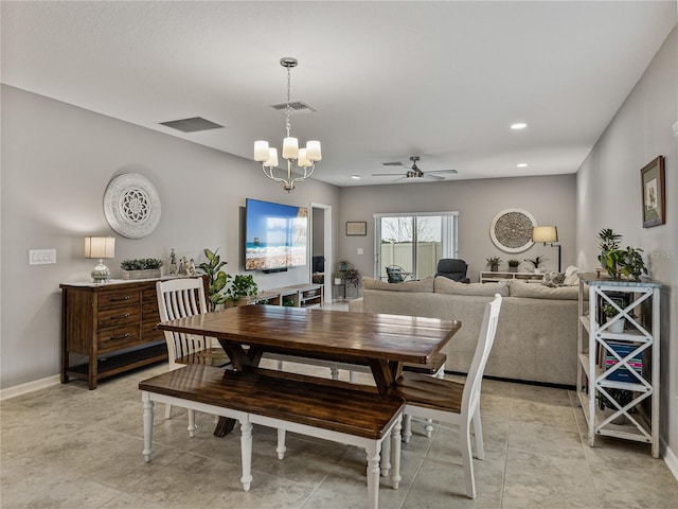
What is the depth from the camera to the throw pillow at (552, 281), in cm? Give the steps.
Opposite edges: (542, 279), (564, 279)
Actual size across the line of sight ≈ 30.3 cm
Size in the image = 564 − 542 = 22 px
Focal length ≈ 420 px
Distance = focal length × actual size ÷ size in the image = 420 × 30.3 ÷ 22 = 578.5 cm
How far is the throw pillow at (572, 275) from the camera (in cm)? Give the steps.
Opposite edges: (571, 265), (571, 285)
Actual size across the line of sight ≈ 22.6 cm
Size in the image = 285 − 265 = 20 px
Distance = focal length × actual size ÷ size in the image = 420 × 22.6 ÷ 20 = 474.6 cm
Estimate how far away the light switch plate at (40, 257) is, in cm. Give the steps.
Opposite edges: (28, 257), (56, 256)
Actual size across the line of sight ≈ 24.4 cm
Size in the image = √((56 − 28)² + (257 − 256)²) = 28 px
Distance = focal length × actual size ÷ size in the image = 420 × 24.4 ÷ 28 = 366.0 cm
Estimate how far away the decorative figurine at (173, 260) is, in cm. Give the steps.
Opposite edges: (173, 248), (173, 275)
Actual size across the line of sight ≈ 31.0 cm
Size in the image = 275 − 248 = 27 px
Distance = focal length × actual size ÷ size in the image = 420 × 31.0 ÷ 27 = 482.2 cm
